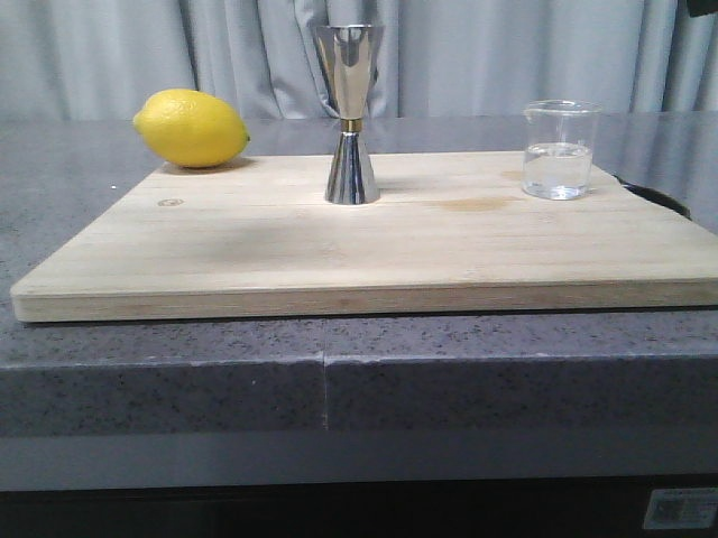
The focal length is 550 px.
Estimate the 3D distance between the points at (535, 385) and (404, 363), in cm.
6.0
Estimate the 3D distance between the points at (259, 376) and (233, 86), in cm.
64.9
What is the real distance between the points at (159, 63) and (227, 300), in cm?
64.2
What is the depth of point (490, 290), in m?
0.268
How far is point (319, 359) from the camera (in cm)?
24.5
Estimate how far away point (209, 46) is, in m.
0.808
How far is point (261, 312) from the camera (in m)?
0.269
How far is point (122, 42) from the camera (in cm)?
79.8
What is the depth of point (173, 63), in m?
0.784
